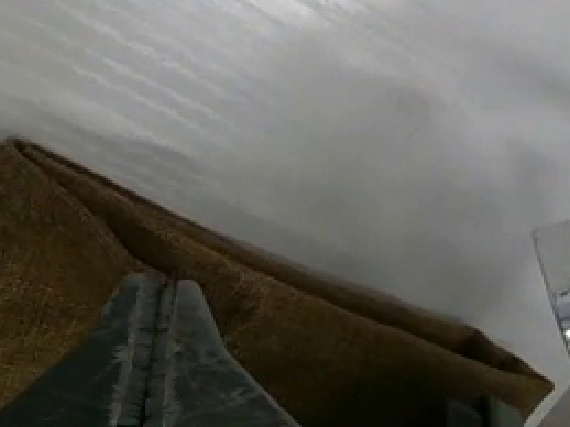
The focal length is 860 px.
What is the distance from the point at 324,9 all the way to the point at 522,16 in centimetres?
5.6

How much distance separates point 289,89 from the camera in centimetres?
19.9

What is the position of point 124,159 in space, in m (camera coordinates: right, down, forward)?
(-0.036, -0.012, 0.189)

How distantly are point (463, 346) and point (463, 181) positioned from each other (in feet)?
0.163

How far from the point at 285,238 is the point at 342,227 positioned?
16mm

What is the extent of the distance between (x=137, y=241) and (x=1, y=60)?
0.163 feet

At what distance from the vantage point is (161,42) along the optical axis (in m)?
0.181

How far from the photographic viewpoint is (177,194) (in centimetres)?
19.9

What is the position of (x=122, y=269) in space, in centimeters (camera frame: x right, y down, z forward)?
(-3.5, 1.2, 18.2)

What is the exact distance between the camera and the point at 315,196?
0.710ft

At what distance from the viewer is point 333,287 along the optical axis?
230 mm

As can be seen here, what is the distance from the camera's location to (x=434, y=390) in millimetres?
226

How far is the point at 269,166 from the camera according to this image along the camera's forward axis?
0.207 meters

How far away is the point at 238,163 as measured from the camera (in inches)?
7.97

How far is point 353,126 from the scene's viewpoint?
212 millimetres

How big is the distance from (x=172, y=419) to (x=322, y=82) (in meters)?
0.130

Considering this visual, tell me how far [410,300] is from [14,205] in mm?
118

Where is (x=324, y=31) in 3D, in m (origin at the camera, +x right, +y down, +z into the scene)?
(0.009, -0.041, 0.197)
